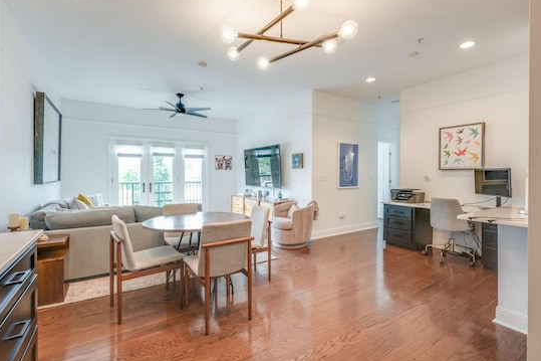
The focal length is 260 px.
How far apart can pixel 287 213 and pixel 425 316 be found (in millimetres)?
3017

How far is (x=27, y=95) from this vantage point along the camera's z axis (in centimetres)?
318

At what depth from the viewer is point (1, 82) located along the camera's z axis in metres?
2.39

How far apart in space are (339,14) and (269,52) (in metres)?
1.09

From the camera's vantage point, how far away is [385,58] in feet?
11.7

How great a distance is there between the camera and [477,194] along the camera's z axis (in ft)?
12.9

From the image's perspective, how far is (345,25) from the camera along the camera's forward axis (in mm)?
1842

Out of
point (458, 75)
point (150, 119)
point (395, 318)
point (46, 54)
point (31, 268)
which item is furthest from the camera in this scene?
point (150, 119)

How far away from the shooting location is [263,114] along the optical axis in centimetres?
644

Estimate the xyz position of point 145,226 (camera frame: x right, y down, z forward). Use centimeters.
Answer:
(-125, 46, 257)

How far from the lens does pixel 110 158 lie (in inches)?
240

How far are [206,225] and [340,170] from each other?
3.91m

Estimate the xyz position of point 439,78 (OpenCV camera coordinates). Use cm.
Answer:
(286, -172, 432)

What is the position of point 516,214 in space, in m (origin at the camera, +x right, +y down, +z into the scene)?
(2.37, 0.33, 2.47)

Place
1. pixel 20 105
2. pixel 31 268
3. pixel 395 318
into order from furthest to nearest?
pixel 20 105 → pixel 395 318 → pixel 31 268

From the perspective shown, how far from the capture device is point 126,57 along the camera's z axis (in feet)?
11.6

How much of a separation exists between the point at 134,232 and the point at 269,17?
9.80 feet

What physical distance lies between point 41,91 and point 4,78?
1562mm

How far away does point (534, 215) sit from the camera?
1112 millimetres

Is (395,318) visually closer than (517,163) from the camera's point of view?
Yes

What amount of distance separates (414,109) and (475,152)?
4.24 feet

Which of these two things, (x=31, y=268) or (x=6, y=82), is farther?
(x=6, y=82)
